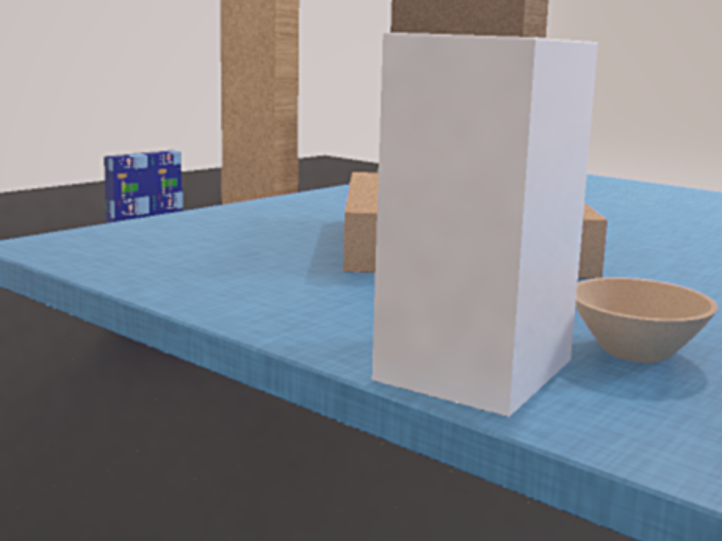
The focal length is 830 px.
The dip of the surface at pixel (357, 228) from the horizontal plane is 90 deg.
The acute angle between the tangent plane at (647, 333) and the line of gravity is 32 deg.
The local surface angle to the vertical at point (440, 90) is 0 deg.
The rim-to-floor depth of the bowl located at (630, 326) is 0.032 m.
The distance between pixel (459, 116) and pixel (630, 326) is 0.188 m.
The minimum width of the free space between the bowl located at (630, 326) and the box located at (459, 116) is 0.007 m.
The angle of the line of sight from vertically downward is 75 deg.
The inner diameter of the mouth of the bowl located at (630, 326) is 0.091 m.
